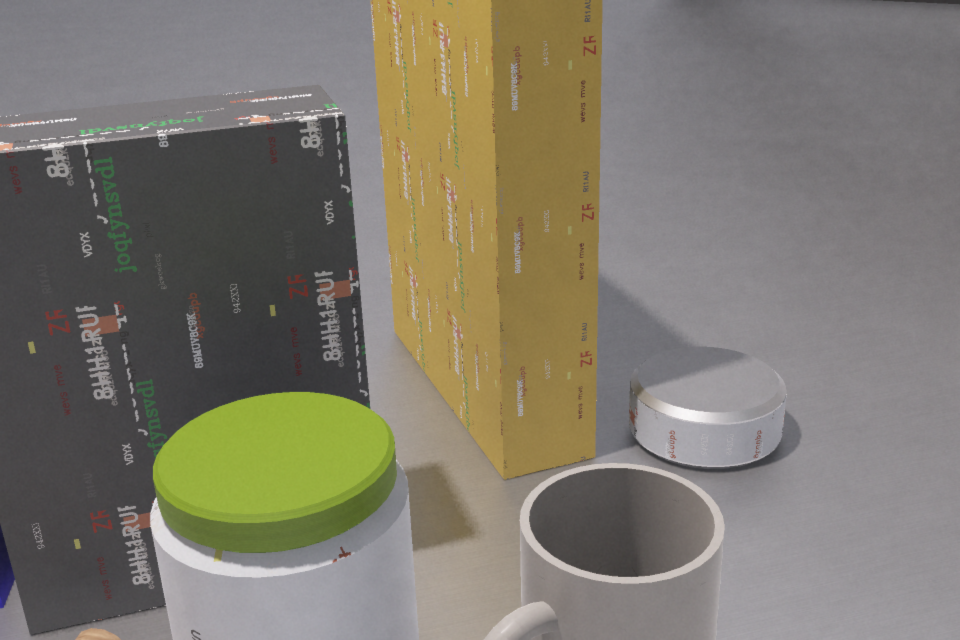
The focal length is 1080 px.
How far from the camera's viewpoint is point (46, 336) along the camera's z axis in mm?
427

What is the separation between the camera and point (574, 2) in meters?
0.486

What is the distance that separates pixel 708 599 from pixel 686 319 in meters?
0.426

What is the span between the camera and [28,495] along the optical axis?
0.451 meters

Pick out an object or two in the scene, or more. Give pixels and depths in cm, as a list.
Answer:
- can (707,407): 57.1 cm

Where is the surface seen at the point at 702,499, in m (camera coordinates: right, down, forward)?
(0.074, 0.060, 0.361)

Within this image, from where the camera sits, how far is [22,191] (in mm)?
402

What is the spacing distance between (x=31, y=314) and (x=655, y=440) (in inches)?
12.68

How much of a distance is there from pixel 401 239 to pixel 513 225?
0.584 ft

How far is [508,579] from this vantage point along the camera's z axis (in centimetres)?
50.3

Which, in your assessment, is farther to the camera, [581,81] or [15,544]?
[581,81]

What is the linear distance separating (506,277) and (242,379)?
14.1 centimetres

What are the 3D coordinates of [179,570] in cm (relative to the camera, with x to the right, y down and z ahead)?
(-9.7, 8.1, 35.0)

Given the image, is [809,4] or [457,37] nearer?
[457,37]

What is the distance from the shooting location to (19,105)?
139.1cm

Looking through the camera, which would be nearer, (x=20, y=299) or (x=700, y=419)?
(x=20, y=299)

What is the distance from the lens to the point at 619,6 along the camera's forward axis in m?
1.934

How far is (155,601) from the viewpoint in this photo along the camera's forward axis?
49.0 centimetres
